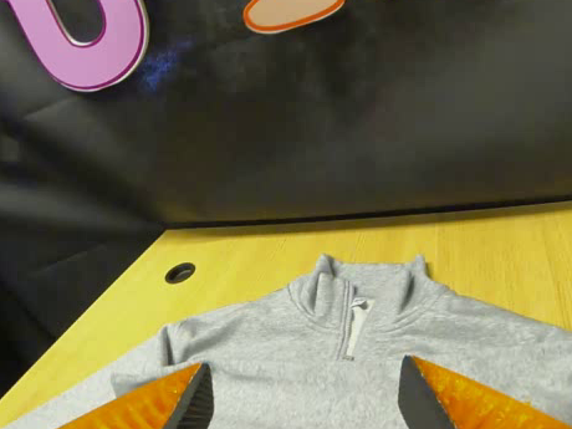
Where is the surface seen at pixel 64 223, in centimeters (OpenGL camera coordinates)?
(-41.8, -2.2, -67.2)

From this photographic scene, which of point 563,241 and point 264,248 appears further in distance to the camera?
point 264,248

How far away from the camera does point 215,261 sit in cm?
62.4

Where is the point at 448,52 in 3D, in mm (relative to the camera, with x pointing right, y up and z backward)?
(194, 218, -415)

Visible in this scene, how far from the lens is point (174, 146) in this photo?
58.7cm

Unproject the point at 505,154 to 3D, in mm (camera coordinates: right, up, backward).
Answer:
(286, 86, -461)

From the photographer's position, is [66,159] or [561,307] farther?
[66,159]

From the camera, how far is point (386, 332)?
1.239 feet

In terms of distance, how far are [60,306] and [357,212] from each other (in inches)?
28.03

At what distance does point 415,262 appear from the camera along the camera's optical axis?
46.3 cm

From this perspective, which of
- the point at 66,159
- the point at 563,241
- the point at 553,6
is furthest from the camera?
the point at 66,159

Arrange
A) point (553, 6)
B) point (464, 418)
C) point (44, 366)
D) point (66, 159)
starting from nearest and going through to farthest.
1. point (464, 418)
2. point (553, 6)
3. point (44, 366)
4. point (66, 159)

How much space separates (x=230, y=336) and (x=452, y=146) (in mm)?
385

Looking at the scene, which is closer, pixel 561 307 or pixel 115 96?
pixel 561 307

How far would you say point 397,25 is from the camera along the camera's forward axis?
412 millimetres

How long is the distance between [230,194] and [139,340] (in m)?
0.288

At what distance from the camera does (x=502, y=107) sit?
428 mm

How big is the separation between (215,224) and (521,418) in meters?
0.649

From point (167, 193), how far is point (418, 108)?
427 millimetres

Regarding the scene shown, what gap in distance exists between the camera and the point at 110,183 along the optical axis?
0.638 metres

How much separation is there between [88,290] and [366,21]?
0.781 m

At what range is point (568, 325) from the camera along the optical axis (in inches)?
12.38

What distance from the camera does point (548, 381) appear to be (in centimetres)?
25.5
